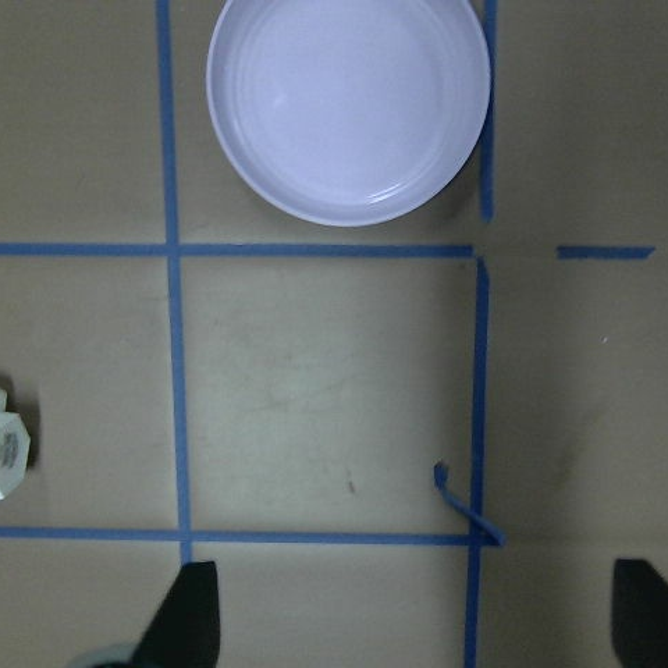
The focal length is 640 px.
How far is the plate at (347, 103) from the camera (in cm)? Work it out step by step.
Physical size ≈ 19.7 cm
Edges: (210, 113), (484, 113)
Size in the image = 484 − 210 = 274 px
Distance = focal length × physical size ÷ size in the image = 640 × 19.7 ÷ 274 = 46.0 cm
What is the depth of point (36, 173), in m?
0.493
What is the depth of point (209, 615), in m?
0.138
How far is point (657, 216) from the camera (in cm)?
49.0
